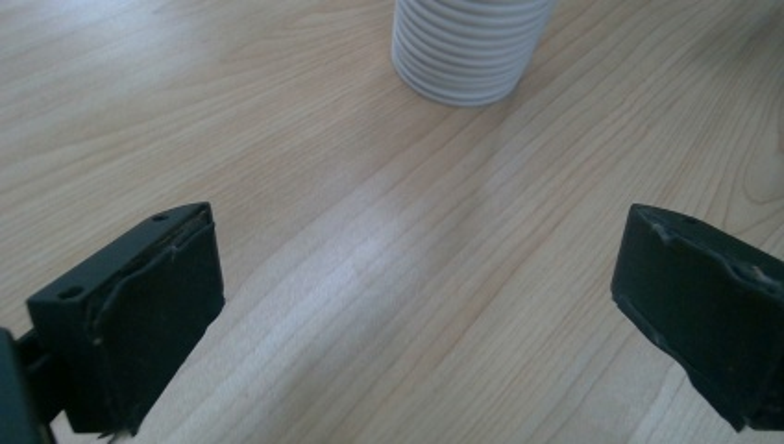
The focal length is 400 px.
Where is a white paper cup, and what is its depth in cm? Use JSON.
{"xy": [465, 41], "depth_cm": 17.0}
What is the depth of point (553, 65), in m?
0.224
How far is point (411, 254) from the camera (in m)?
0.165
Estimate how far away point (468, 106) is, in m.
0.203
